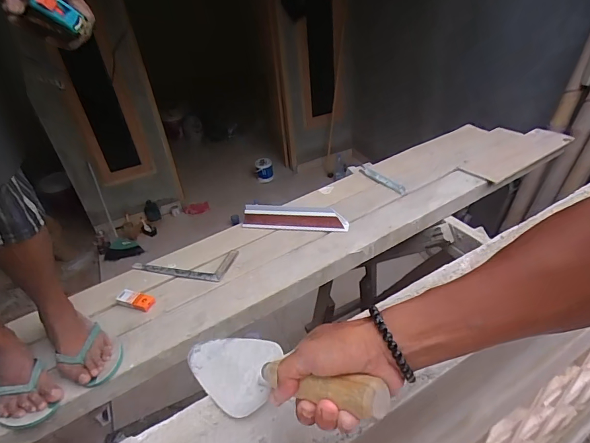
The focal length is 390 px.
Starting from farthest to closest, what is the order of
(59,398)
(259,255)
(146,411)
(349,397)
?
1. (146,411)
2. (259,255)
3. (59,398)
4. (349,397)

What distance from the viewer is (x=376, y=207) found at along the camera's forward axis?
122.5 centimetres

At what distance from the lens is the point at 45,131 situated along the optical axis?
2.434m

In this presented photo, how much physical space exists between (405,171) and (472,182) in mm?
215

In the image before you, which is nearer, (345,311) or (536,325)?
(536,325)

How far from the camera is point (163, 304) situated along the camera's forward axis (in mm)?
1002

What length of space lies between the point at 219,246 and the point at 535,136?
3.942 ft

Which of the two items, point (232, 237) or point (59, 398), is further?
point (232, 237)

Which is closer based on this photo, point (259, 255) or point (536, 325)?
point (536, 325)

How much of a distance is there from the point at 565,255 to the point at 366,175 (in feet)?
3.643

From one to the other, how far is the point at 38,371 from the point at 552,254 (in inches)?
38.29

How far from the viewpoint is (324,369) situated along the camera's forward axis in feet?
1.053

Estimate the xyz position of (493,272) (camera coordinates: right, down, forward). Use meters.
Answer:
(0.163, 0.042, 0.320)

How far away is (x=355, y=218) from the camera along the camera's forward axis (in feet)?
3.912

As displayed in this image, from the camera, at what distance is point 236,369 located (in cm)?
45.4

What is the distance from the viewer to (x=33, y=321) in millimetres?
966

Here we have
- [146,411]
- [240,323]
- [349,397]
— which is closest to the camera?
[349,397]

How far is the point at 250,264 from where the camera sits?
107.5 centimetres

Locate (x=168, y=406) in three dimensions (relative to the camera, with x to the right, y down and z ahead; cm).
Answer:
(-70.7, 102.8, 216.9)

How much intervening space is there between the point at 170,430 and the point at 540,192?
1.917 metres

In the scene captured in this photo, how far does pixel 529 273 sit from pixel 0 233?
0.820m

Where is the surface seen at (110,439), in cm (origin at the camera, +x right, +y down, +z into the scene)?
(-91.6, 108.2, 193.4)

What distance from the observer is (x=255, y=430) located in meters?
0.405
